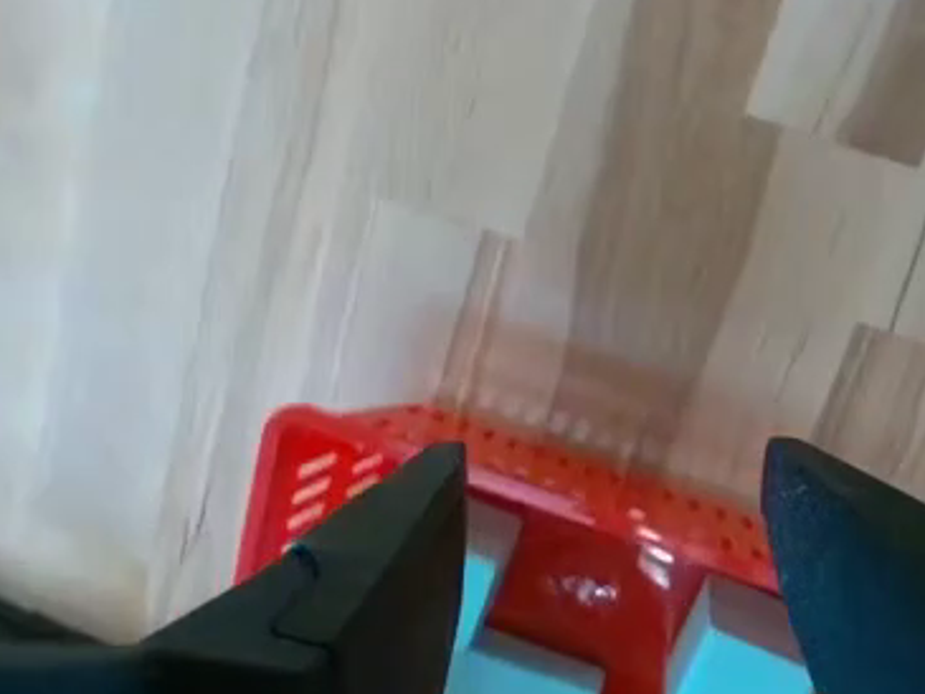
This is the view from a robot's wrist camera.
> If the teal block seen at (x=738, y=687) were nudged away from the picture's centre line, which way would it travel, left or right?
right
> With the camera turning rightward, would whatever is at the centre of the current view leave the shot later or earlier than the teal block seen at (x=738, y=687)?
earlier
